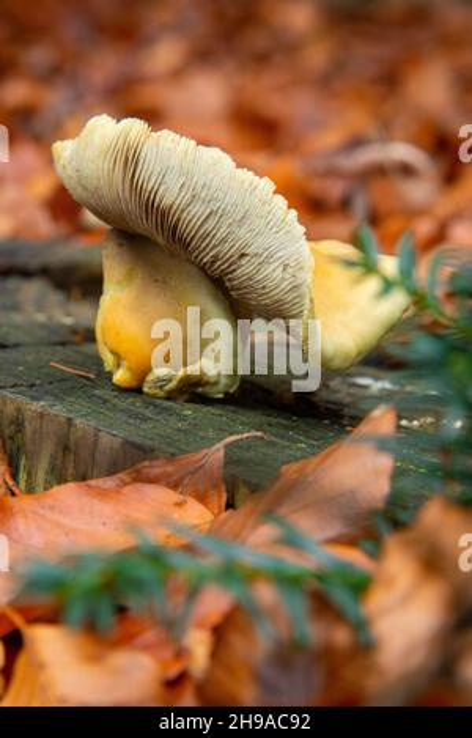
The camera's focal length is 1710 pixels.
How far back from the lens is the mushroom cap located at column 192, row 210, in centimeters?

37.4 centimeters.

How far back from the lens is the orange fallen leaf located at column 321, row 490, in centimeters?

32.3 centimeters.

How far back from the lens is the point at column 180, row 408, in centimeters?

40.3 centimeters.

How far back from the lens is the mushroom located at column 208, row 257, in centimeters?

38.9 centimeters.

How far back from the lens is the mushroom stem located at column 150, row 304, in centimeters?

40.4 centimeters.

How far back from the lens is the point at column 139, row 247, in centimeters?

40.8 centimeters.

